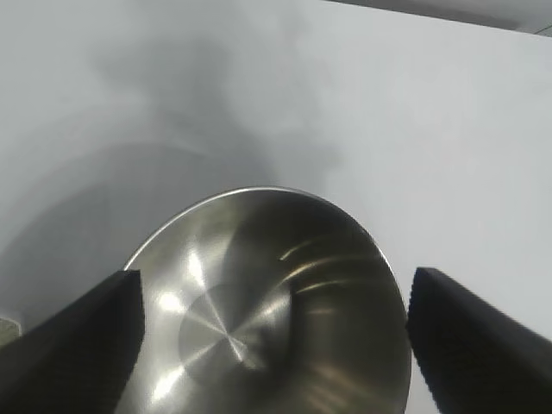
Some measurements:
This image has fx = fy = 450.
Based on this photo, what's the distance between the spot at pixel (172, 200) and the point at pixel (268, 303) in inches?
=> around 4.4 in
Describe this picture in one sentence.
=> A shiny, empty round metal bowl sits on a pale surface, seen from above between two dark gripper fingers.
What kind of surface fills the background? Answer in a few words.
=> A plain white or light grey surface
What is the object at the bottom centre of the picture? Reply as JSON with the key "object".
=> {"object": "round metal bowl"}
